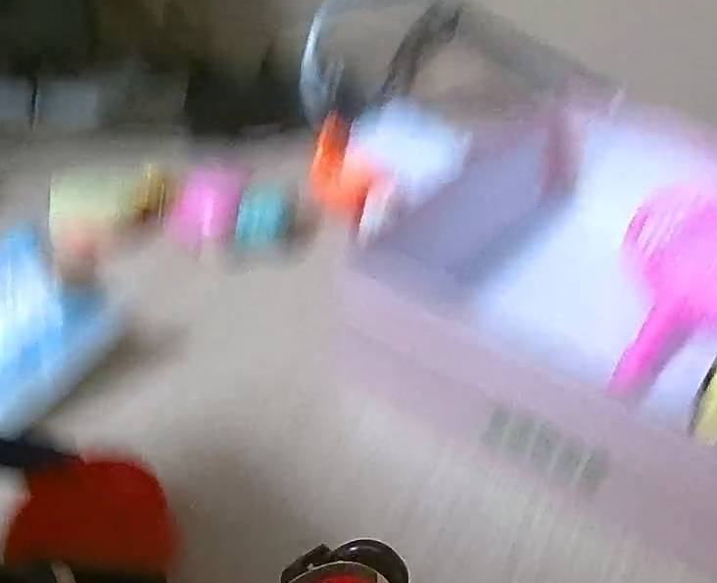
Operator: Depth estimate for pixel (488, 124), please.
Robot: 49.4 cm
Operator: Depth of pixel (667, 373) from the viewer?
Robot: 30.9 cm
Operator: Please compute the straight-line distance between pixel (667, 373) and pixel (262, 229).
Robot: 21.5 cm
Operator: What's the distance from my viewpoint to pixel (645, 362)?
Robot: 30.3 cm
Operator: depth from camera for pixel (262, 229)
Robot: 38.8 cm
Operator: Can you tell how far pixel (419, 28) is from the camera?
Robot: 48.8 cm
